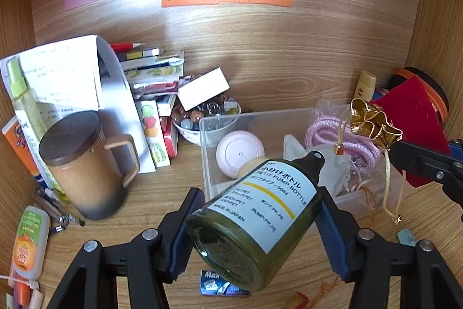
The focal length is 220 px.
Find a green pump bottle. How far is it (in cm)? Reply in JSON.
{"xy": [255, 223], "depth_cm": 7.0}
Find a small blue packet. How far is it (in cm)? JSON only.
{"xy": [220, 286], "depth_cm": 17.2}
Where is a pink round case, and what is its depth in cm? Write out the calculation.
Location: (239, 152)
Edges: (218, 166), (256, 136)
Apparent span = sqrt((256 - 218)**2 + (166 - 136)**2) = 48 px
Real span ~ 6.0 cm
Depth = focal length * real span / apparent span = 220 * 6.0 / 48 = 27.5 cm
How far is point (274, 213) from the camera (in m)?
0.075
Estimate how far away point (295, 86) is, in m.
0.410
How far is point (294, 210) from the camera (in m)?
0.081
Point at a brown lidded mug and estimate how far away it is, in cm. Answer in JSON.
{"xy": [85, 165], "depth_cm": 17.1}
